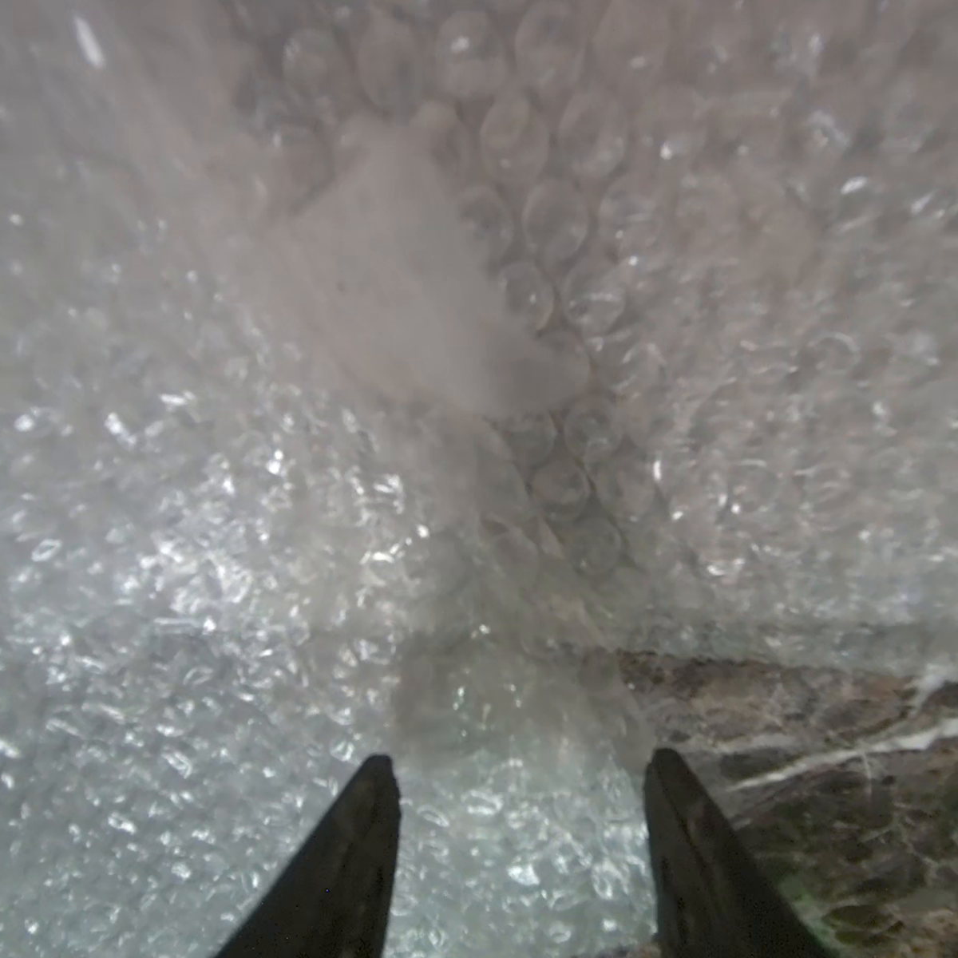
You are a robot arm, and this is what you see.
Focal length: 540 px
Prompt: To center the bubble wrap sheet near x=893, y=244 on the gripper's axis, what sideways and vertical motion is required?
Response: In the tool frame, pointing the fingers straight at the bubble wrap sheet near x=893, y=244 calls for a shift of 0.052 m to the right and 0.081 m up.

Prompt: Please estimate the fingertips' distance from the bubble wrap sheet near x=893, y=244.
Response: About 0.099 m from the bubble wrap sheet near x=893, y=244.

